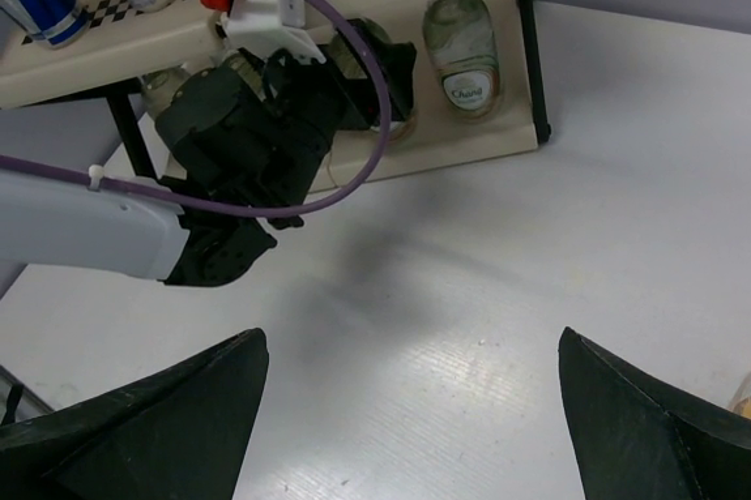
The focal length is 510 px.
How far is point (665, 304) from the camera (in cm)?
44.8
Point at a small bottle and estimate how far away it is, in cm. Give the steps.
Position in the image: (460, 39)
Edges: (434, 63), (495, 48)
Size in pixels = sqrt((495 - 434)**2 + (63 - 48)**2) = 63 px
Physical size ~ 5.8 cm
Distance from the camera = focal length * physical size / size in pixels = 510 * 5.8 / 63 = 47.0 cm
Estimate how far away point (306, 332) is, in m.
0.53
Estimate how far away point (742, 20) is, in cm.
53.1
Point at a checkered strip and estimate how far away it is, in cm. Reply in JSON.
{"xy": [111, 11], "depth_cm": 45.0}
